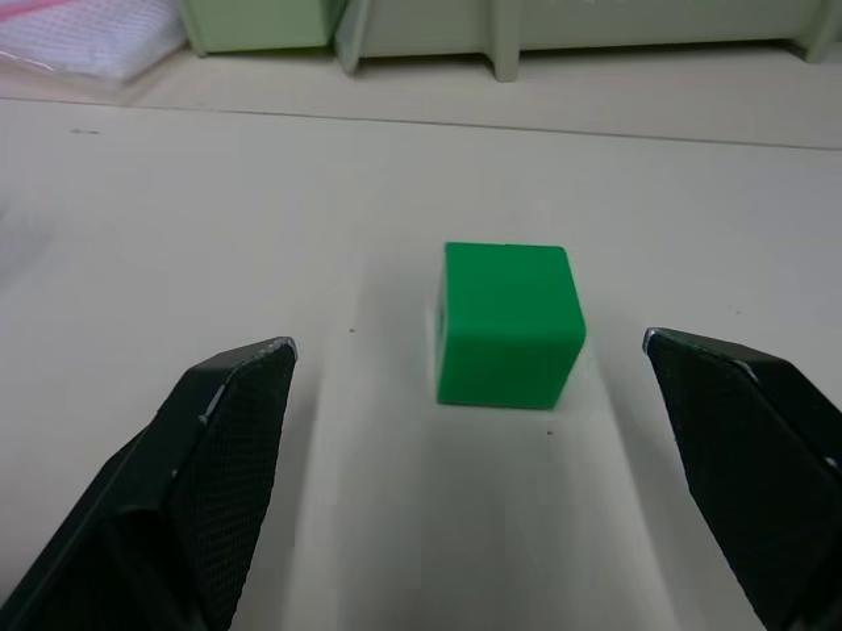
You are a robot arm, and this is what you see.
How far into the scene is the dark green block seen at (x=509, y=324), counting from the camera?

10 cm.

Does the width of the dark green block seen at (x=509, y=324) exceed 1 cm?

Yes.

